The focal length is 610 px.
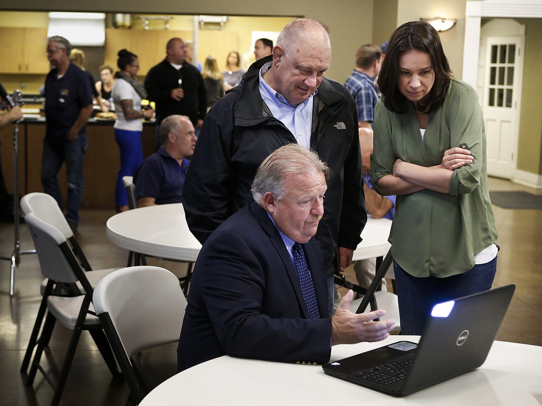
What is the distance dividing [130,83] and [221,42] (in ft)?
19.0

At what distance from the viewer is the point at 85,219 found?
23.1 feet

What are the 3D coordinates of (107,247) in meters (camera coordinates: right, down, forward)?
(-1.55, 0.43, 5.83)

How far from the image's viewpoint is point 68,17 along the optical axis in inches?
477

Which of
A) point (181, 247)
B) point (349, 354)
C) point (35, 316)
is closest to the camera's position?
point (349, 354)

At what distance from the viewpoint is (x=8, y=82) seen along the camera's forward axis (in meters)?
12.1

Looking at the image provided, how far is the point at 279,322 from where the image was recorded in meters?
1.53

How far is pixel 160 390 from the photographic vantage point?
1.36 m

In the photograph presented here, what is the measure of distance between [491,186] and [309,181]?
381 inches

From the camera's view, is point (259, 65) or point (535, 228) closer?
point (259, 65)

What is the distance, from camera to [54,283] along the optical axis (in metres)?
3.20

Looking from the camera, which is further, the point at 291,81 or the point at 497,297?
the point at 291,81

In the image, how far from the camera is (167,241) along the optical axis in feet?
9.31

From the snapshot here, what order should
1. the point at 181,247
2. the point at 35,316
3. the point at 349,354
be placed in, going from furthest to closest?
the point at 35,316
the point at 181,247
the point at 349,354

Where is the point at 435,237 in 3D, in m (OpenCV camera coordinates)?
(0.55, 0.12, 2.07)

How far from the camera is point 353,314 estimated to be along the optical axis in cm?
154

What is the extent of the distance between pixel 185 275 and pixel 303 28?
131 inches

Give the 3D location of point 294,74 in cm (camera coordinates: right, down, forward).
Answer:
(7, -42, 199)

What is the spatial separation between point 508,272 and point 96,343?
146 inches

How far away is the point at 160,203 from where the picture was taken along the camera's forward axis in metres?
4.11

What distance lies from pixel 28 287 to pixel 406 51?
366cm

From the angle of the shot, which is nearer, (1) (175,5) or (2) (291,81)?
(2) (291,81)

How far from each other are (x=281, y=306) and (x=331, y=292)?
0.72 meters
